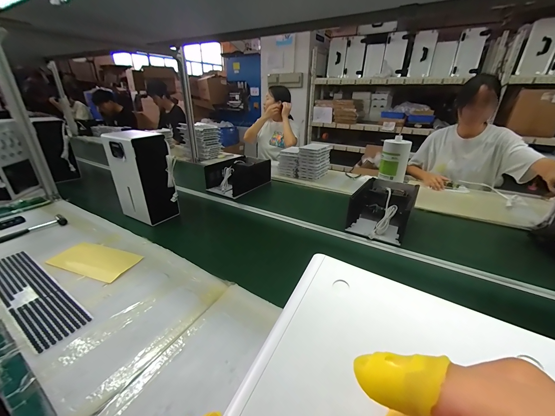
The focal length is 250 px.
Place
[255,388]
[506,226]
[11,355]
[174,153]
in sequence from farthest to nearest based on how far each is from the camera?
[174,153]
[506,226]
[11,355]
[255,388]

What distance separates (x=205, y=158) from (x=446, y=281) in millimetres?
1747

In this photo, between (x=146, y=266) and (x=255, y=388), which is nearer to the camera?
(x=255, y=388)

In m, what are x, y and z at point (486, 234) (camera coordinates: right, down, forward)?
(0.911, 0.114, 1.078)

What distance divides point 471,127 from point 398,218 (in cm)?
75.6

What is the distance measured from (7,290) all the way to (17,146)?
99.1cm

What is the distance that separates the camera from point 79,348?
1.707 feet

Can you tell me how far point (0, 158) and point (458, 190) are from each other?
2.424 metres

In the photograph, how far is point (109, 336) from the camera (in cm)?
55.1

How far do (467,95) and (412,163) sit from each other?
0.502 m

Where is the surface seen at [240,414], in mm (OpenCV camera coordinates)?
(-17, 96, 115)

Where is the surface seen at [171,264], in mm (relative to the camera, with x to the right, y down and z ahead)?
(-328, 175, 758)

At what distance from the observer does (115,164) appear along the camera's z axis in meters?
0.995

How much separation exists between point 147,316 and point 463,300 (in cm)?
122.0

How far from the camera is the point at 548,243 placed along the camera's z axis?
89.6cm

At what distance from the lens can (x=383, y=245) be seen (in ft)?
3.073

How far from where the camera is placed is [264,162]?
1.446m

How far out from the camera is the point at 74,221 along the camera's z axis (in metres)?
1.012

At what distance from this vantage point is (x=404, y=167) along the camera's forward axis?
4.052 feet

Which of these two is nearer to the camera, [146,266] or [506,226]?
[146,266]

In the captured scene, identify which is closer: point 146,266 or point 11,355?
point 11,355

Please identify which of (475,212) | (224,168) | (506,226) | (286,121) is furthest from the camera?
(286,121)

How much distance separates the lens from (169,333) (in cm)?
55.8
